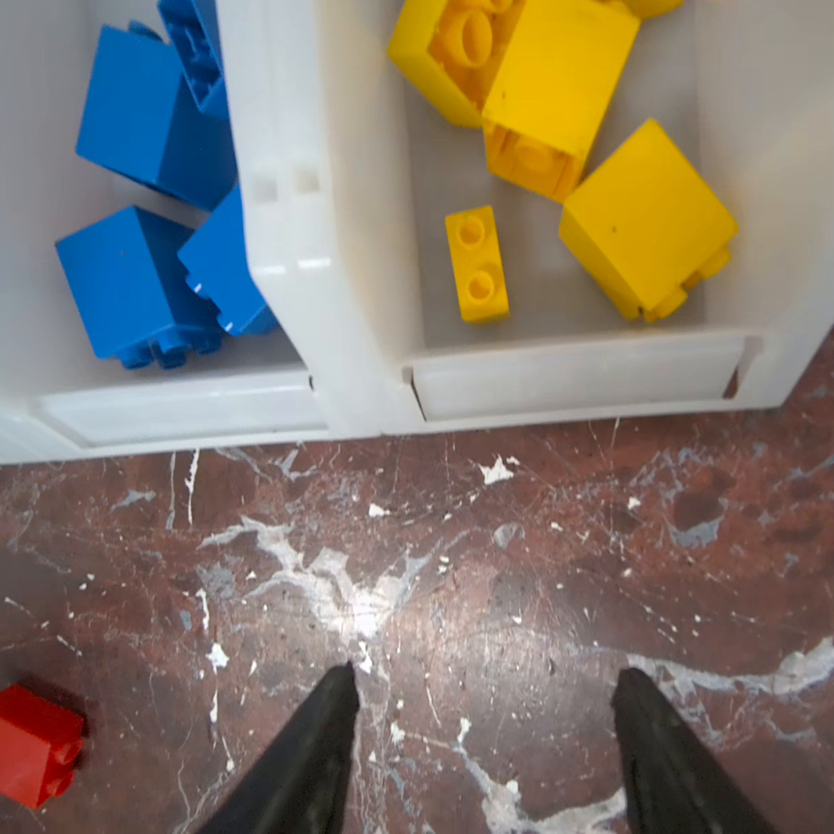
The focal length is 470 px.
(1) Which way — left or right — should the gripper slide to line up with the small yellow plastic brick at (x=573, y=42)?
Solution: right
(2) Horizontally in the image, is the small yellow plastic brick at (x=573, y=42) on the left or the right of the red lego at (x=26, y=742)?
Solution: right
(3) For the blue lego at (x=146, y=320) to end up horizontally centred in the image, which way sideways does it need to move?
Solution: right
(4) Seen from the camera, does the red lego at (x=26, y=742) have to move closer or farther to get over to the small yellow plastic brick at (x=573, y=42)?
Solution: closer
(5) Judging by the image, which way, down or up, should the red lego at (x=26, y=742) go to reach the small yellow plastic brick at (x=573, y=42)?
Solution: up
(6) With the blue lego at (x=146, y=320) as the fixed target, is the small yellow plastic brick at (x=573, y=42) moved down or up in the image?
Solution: down
